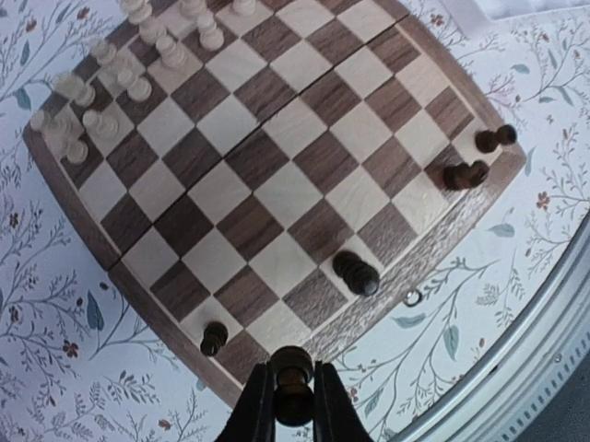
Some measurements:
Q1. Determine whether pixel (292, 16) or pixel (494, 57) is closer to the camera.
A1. pixel (292, 16)

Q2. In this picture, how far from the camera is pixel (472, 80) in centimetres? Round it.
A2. 19 centimeters

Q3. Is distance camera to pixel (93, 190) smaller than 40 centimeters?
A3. yes

